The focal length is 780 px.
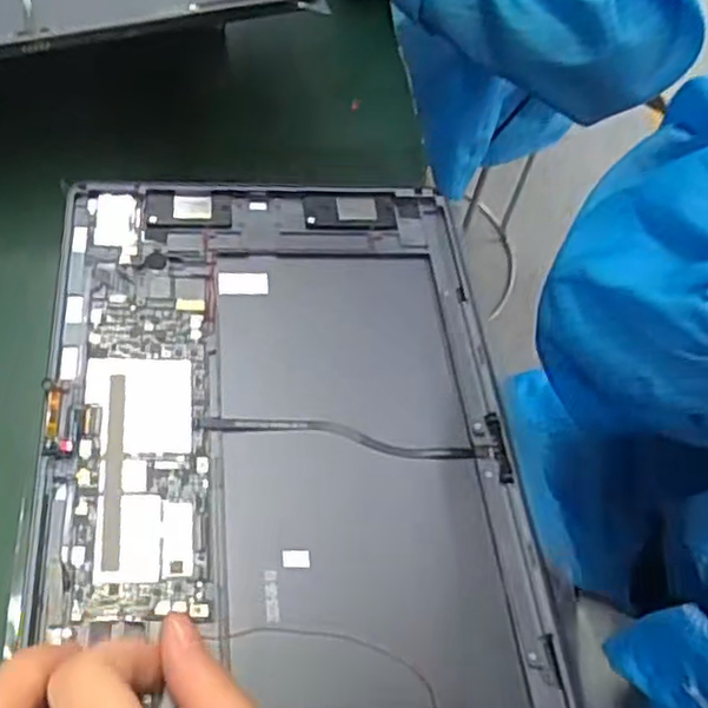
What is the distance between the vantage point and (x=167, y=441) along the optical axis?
272 millimetres

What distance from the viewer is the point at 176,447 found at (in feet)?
0.892

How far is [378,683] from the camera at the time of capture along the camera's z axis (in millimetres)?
248

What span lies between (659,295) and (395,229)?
125mm

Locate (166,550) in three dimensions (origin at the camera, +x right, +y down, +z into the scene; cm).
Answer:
(-6.2, 6.4, 25.1)

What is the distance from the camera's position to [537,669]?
0.258m

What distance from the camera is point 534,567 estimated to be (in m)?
0.271

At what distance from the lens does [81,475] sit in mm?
259

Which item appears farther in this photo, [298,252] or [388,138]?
[388,138]

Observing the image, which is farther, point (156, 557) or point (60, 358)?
point (60, 358)

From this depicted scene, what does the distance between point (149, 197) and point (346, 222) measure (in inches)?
3.45

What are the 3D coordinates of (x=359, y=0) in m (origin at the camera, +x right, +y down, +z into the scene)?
(0.001, -0.212, 0.474)

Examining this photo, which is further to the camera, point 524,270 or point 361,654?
point 524,270

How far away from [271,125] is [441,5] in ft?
0.455

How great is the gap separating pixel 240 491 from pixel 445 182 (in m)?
0.590

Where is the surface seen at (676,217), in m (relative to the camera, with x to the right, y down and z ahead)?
(0.099, -0.044, 0.270)

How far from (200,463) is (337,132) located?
220 mm

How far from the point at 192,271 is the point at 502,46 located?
254mm

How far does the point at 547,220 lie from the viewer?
4.366 ft

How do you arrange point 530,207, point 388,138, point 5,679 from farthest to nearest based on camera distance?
point 530,207 → point 388,138 → point 5,679

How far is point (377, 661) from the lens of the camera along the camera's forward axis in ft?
0.825

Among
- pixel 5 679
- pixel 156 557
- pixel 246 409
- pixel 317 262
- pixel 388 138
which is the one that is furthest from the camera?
pixel 388 138

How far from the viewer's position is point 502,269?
1.349 metres
